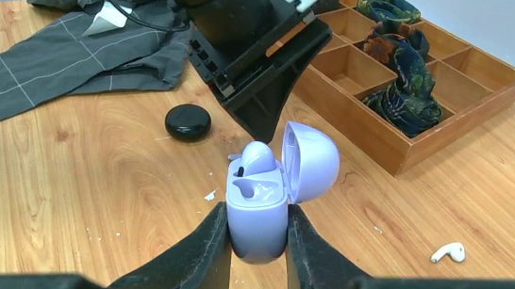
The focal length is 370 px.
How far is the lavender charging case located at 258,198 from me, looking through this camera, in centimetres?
roughly 11.9 centimetres
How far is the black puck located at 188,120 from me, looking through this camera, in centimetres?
roughly 38.9 centimetres
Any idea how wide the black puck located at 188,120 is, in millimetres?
roughly 47 millimetres
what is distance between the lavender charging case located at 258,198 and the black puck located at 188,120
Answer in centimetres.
roughly 29.0 centimetres
